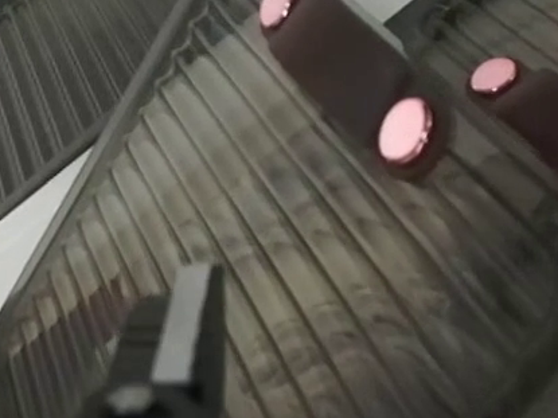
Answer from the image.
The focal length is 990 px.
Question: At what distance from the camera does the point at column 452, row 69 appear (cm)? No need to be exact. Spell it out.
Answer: thirty-four centimetres

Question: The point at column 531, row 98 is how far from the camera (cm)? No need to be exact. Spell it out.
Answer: twenty-nine centimetres

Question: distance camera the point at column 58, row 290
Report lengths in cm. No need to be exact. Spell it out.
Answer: thirty-six centimetres

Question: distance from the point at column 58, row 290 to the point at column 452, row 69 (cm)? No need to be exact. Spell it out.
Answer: sixteen centimetres

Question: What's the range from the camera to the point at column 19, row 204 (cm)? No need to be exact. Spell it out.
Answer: forty-three centimetres

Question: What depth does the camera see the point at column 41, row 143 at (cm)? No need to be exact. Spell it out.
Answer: forty-six centimetres

